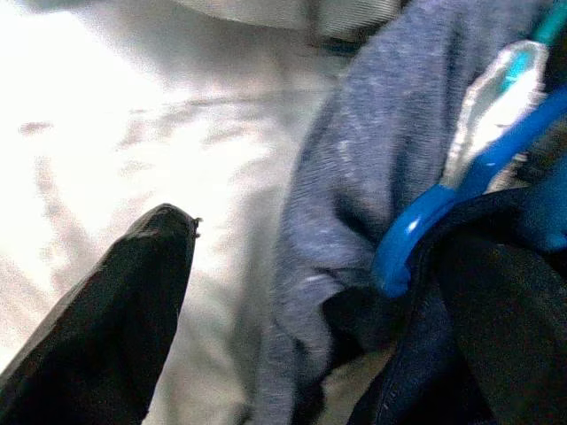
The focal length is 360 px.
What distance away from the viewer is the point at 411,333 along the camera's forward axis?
95mm

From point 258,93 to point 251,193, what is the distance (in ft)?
0.20

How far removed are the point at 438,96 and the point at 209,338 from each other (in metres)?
0.19

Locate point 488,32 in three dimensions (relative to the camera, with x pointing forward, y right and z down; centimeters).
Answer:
(8.6, 4.9, -4.3)

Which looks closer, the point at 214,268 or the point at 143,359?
the point at 143,359

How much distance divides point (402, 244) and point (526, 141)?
0.137 feet

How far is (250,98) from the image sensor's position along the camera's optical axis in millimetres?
202

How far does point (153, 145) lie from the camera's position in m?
0.19

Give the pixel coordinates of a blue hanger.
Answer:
[444,208]

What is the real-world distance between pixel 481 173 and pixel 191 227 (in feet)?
0.25

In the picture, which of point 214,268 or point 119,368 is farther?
point 214,268

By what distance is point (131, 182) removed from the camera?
18.3cm

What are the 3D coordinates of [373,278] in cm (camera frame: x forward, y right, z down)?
(9.9, 2.5, 1.9)

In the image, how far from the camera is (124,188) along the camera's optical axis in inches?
7.15

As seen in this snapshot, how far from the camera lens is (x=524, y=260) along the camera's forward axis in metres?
0.07

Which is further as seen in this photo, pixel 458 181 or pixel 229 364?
pixel 229 364

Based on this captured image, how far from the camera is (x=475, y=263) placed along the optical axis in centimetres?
7.7

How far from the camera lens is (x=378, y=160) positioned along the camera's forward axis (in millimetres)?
88
